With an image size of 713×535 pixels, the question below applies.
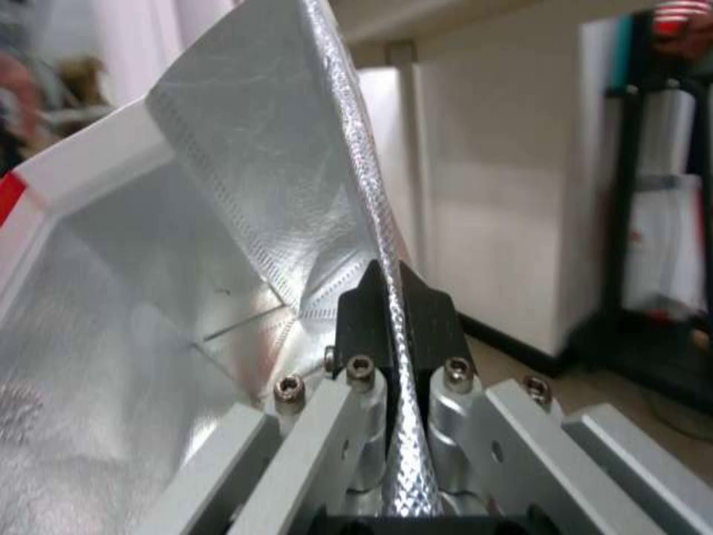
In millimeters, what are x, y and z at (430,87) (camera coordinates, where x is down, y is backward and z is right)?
(-427, -1132, 227)

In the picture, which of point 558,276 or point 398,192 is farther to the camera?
point 398,192

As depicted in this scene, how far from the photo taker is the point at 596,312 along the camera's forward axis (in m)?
1.056

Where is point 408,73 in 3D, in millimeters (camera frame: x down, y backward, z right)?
(-431, -1064, 150)

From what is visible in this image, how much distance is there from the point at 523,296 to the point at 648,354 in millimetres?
304

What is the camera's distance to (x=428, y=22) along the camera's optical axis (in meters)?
0.807

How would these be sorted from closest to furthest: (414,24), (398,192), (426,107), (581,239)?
(414,24) → (581,239) → (426,107) → (398,192)

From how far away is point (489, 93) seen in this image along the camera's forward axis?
97.5cm

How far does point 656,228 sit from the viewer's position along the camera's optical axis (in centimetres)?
90.6

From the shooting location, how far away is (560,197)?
0.880 meters

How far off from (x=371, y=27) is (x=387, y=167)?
0.605 m

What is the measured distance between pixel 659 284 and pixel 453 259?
1.797 feet

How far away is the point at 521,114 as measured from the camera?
36.02 inches

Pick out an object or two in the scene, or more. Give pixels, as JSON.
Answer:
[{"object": "bag", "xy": [223, 222]}]

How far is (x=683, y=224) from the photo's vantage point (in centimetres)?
88.1

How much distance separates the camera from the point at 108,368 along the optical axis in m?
0.230

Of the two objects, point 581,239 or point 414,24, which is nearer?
point 414,24

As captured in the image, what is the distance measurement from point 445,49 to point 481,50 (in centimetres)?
11.3
